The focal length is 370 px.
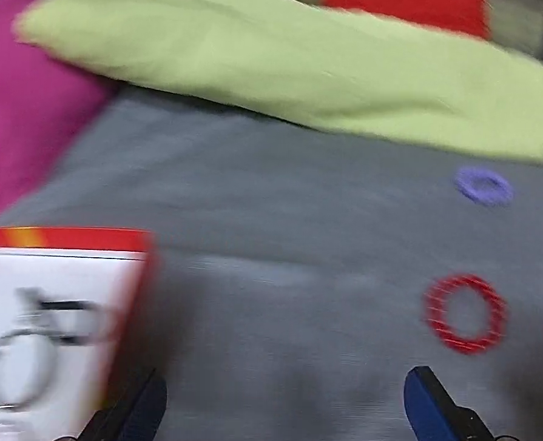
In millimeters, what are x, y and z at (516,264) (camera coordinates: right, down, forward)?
(199, 29, 255)

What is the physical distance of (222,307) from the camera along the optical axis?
9.28 inches

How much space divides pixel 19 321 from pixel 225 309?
0.158 meters

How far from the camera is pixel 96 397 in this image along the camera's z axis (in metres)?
0.168

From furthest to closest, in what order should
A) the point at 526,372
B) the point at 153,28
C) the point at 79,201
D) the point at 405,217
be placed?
the point at 153,28
the point at 79,201
the point at 405,217
the point at 526,372

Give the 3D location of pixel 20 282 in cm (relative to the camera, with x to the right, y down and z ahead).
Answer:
(-20.4, 4.3, 24.9)

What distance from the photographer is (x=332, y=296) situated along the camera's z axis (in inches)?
9.49

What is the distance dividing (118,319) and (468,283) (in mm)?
239

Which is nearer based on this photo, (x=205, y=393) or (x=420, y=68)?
(x=205, y=393)

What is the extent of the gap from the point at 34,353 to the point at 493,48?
63.9 centimetres

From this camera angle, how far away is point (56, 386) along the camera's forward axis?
185 millimetres

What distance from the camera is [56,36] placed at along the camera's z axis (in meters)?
0.353

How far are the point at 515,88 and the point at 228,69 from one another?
37.0cm

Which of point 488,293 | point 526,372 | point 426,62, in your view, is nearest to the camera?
point 526,372

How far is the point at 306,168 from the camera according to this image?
1.162 feet

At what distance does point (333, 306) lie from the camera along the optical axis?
235mm

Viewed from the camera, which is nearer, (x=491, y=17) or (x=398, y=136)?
(x=398, y=136)

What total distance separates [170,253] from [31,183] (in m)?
0.223

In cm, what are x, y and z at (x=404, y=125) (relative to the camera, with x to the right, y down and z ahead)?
(15.0, -11.2, 39.9)

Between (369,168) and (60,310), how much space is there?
0.978ft

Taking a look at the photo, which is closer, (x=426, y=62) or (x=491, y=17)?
(x=426, y=62)

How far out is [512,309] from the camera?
22.2 cm

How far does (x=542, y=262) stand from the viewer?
256 mm
